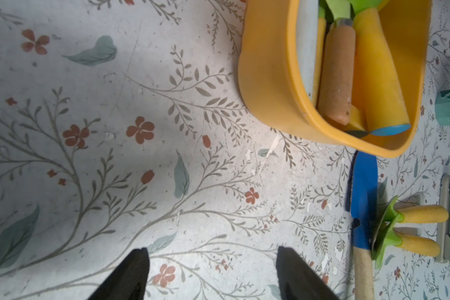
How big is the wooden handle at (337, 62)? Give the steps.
True size ≈ 8.1 cm
Edge pixels: (333, 120), (341, 24)
Apparent size = √((341 - 333)² + (120 - 24)²) = 96 px
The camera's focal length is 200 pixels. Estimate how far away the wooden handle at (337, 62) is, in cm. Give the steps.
Distance from the camera = focal length · true size / apparent size = 200 · 8.1 / 96 = 16.9 cm
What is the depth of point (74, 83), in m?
0.111
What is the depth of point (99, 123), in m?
0.117
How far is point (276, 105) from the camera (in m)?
0.123
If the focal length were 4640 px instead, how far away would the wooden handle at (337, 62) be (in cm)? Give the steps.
Distance from the camera = focal length · true size / apparent size = 4640 · 8.1 / 96 = 391.5 cm
